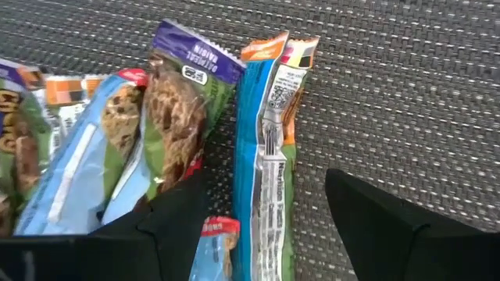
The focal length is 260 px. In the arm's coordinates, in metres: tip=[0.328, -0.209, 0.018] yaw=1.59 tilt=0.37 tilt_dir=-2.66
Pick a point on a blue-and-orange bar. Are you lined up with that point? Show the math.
Blue-and-orange bar: pixel (266, 172)
Where the gripper would land: (272, 181)
Gap right in the image ≈ -0.003 m
Gap up in the image ≈ 0.005 m
Image right, in the arm's axes = (cos(yaw), sin(yaw)) = (cos(1.59), sin(1.59)) = (-0.019, 1.000)
Image up, in the arm's axes = (-sin(yaw), cos(yaw)) = (-1.000, -0.019)
Move = gap right × image right + gap up × image up = -0.003 × (-0.019, 1.000) + 0.005 × (-1.000, -0.019) = (-0.005, -0.003) m
New position = tip + move = (0.328, -0.209) + (-0.005, -0.003) = (0.323, -0.212) m
Distance to move = √((-0.005)² + (-0.003)²) = 0.006 m
Lined up (within 0.02 m)? 0.006 < 0.02, so yes
